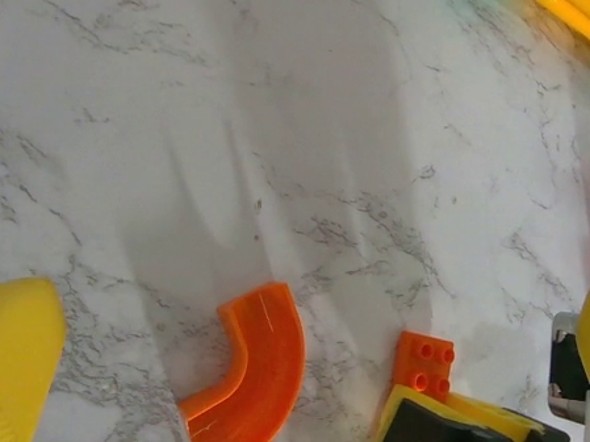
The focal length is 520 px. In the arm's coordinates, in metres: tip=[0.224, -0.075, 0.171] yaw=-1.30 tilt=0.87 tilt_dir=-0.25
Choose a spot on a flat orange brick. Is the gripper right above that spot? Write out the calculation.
Flat orange brick: pixel (423, 362)
Spot straight below the gripper: (141, 274)
Error right in the picture ~ 0.152 m
Error up in the picture ~ -0.048 m
Picture right, in the arm's axes = (cos(yaw), sin(yaw)) = (cos(-1.30), sin(-1.30)) = (0.267, -0.964)
Picture up, in the arm's axes = (-sin(yaw), cos(yaw)) = (0.964, 0.267)
Move = error right * picture right + error up * picture up = 0.152 * (0.267, -0.964) + (-0.048) * (0.964, 0.267) = (-0.006, -0.159) m
Target = tip + move = (0.224, -0.075) + (-0.006, -0.159) = (0.218, -0.234) m
Distance to move = sqrt((-0.006)**2 + (-0.159)**2) = 0.159 m
Lined up (within 0.02 m)? 0.159 >= 0.02, so no
